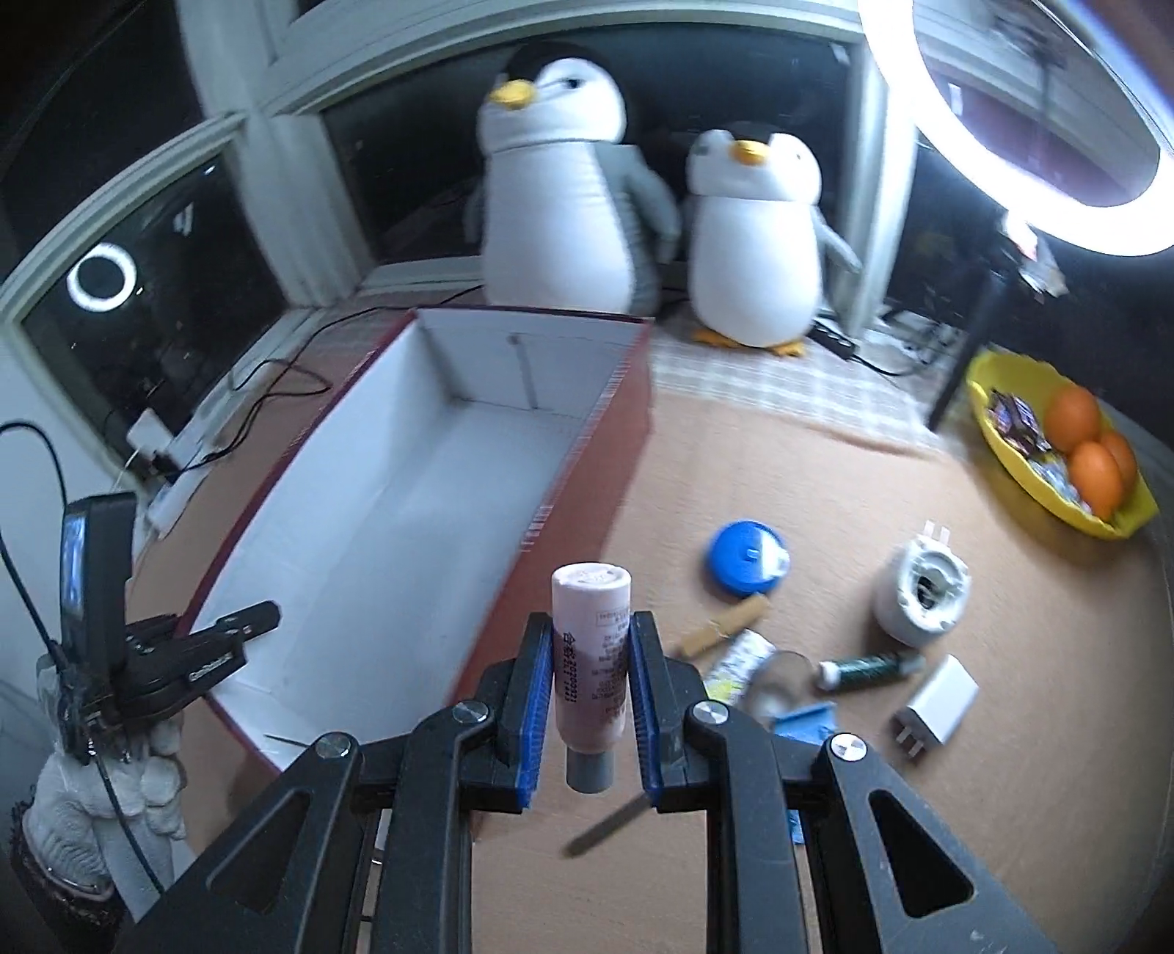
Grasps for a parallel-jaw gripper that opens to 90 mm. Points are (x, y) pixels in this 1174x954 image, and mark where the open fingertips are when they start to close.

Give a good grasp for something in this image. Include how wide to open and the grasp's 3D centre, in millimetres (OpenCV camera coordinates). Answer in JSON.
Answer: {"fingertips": [[865, 577], [943, 645]], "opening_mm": 71, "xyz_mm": [191, 62, 221]}

